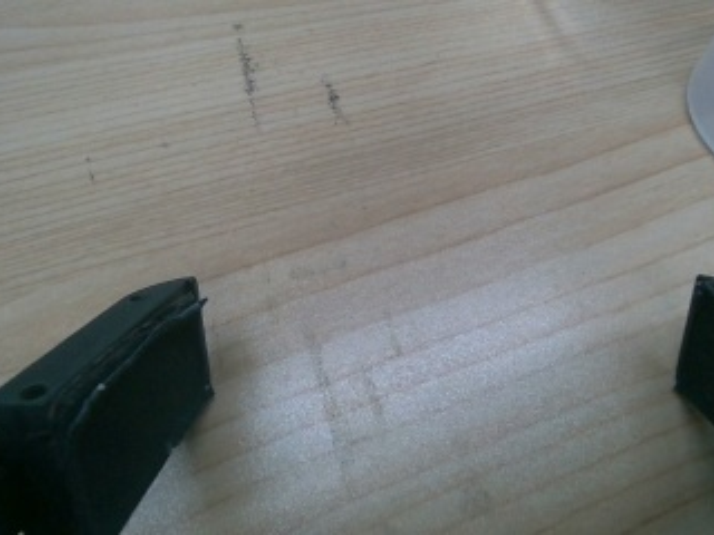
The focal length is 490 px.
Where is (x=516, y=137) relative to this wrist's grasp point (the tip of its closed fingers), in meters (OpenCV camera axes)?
(0.024, -0.041, 0.011)

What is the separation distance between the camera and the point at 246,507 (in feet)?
0.294

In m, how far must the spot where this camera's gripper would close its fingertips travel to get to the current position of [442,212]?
0.021

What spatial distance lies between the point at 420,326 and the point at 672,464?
5.4 centimetres

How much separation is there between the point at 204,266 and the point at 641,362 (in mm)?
97

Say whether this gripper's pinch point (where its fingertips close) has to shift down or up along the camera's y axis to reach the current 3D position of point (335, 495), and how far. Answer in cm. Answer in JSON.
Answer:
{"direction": "down", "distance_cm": 3.4}

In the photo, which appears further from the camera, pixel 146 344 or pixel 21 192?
pixel 21 192

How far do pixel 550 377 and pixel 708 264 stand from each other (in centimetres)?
4.7

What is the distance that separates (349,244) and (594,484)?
7.0cm

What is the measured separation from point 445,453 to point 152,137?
0.106 m

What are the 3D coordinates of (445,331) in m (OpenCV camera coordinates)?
(0.019, 0.013, 0.102)

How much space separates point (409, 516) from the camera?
0.087 m

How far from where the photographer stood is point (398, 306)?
0.344ft

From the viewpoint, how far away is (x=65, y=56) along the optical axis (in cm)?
14.6

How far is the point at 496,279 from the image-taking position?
4.17 inches

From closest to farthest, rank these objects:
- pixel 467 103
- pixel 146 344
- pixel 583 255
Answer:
pixel 146 344
pixel 583 255
pixel 467 103

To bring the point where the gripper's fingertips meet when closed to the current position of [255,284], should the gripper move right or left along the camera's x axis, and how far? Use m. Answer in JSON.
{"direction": "left", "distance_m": 0.040}

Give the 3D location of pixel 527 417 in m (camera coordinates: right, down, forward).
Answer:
(0.033, 0.030, 0.092)

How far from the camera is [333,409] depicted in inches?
3.79

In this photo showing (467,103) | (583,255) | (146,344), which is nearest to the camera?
(146,344)

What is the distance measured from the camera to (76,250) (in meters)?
0.117

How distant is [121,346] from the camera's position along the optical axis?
0.066m

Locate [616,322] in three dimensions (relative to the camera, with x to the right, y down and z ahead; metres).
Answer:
(0.056, 0.012, 0.099)

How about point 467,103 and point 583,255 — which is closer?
point 583,255

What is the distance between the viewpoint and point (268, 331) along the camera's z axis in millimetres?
105

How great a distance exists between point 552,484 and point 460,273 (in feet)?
0.150

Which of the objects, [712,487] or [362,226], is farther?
[362,226]
